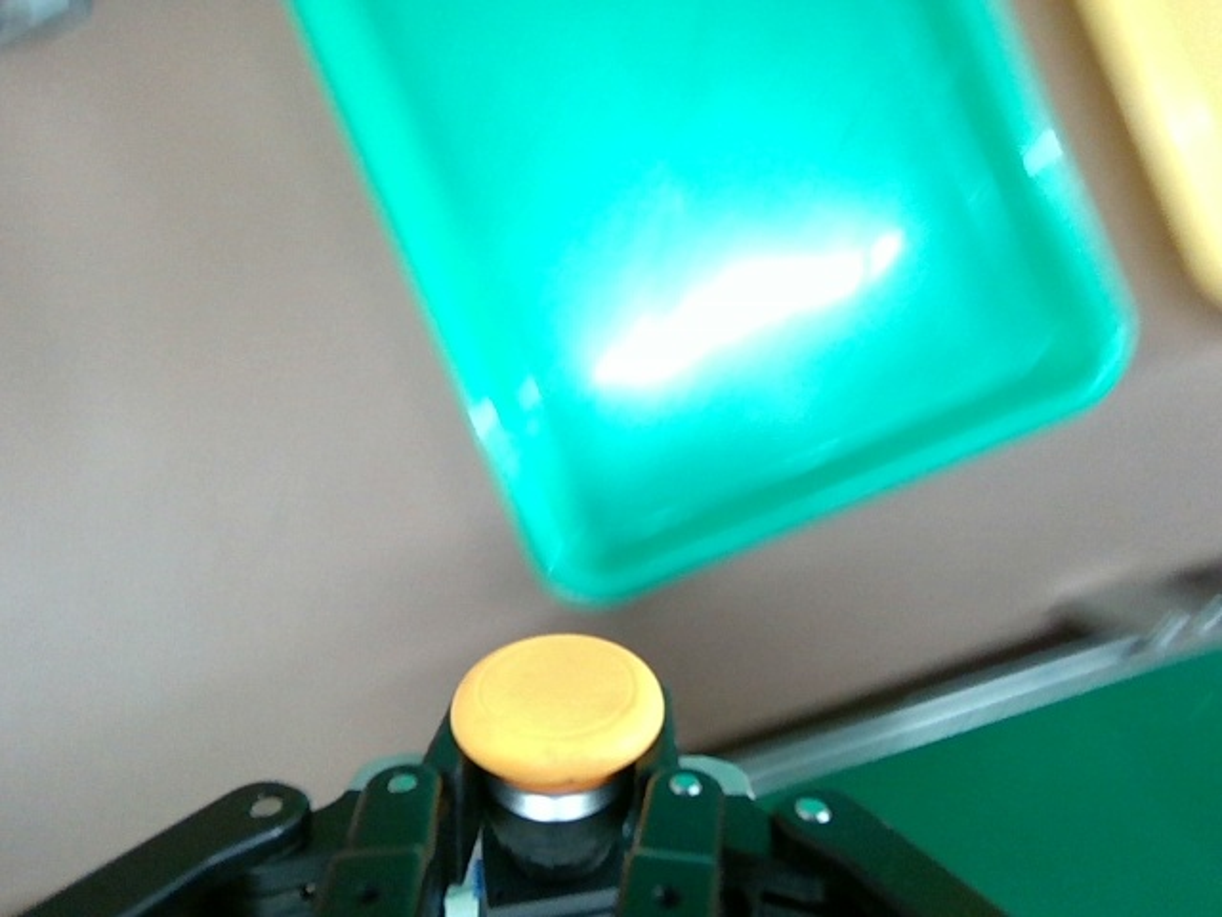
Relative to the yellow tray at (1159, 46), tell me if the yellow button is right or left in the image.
left
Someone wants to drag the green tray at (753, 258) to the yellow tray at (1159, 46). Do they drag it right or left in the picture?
right
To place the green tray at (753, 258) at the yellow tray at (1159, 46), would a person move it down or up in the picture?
up
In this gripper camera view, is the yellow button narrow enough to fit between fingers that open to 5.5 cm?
yes
